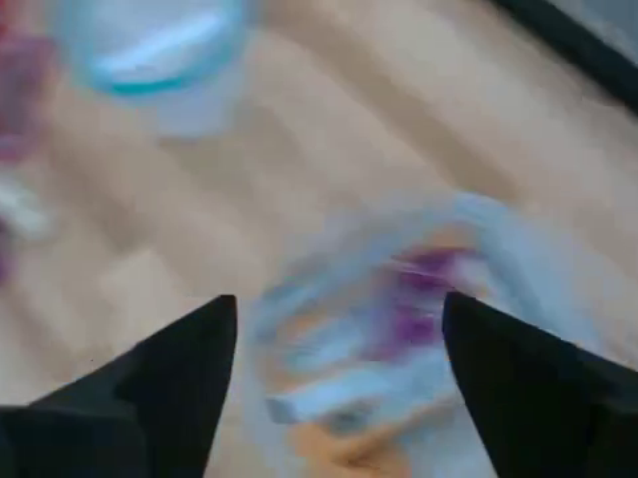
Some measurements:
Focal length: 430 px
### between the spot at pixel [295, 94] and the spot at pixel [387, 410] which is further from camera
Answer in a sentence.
From the camera's viewpoint, the farther of the spot at pixel [295, 94] and the spot at pixel [387, 410] is the spot at pixel [295, 94].

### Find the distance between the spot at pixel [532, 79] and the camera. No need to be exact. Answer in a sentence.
Along the camera's viewing axis, the spot at pixel [532, 79] is 31 cm out.

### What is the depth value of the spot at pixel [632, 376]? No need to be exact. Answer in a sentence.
Along the camera's viewing axis, the spot at pixel [632, 376] is 7 cm out.

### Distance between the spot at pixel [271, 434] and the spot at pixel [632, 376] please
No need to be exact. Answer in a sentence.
The spot at pixel [632, 376] lies at a distance from the spot at pixel [271, 434] of about 24 cm.

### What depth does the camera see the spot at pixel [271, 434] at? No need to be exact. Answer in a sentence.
The spot at pixel [271, 434] is at a depth of 27 cm.

